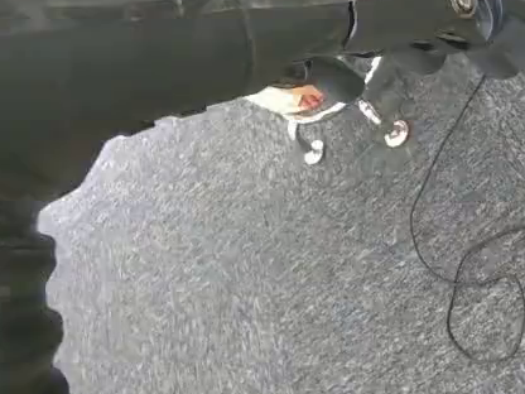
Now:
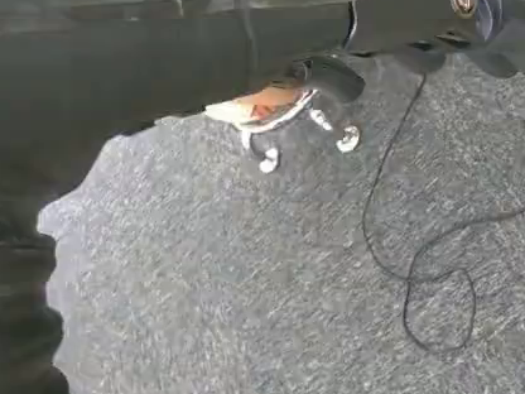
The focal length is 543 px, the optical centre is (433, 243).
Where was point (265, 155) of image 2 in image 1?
[310, 147]
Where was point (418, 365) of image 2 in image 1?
[461, 373]
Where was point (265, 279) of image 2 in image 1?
[305, 273]
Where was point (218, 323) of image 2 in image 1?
[256, 315]
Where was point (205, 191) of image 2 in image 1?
[248, 180]
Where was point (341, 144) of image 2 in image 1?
[389, 138]
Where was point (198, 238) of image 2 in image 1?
[240, 227]
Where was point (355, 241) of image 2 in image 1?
[399, 240]
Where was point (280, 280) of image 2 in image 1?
[320, 275]
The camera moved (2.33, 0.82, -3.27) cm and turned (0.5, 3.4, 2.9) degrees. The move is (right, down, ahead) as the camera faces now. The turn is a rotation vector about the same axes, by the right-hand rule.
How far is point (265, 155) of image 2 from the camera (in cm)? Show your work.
In image 1: (310, 147)
Lens distortion: small
With the camera's turn undone = (310, 147) rotated by (-0.5, -3.4, -2.9) degrees = (271, 158)
Disparity in x = 271 − 265 = 6 px, too small to triangulate
Depth by eye ≈ 105.4 cm
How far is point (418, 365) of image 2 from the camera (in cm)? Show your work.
In image 1: (461, 373)
Lens distortion: small
With the camera's turn undone = (461, 373) rotated by (-0.5, -3.4, -2.9) degrees = (435, 377)
Disparity in x = 435 − 418 = 17 px
Pixels from centre = 435 − 433 = 2 px
Depth = (focal length × move right − pixels from centre × move ahead) ÷ disparity = (543 × 2.33 − 2 × (-3.27)) ÷ 17 = (1265.19 − (-6.54)) ÷ 17 = 1271.73 ÷ 17 = 74.8 cm
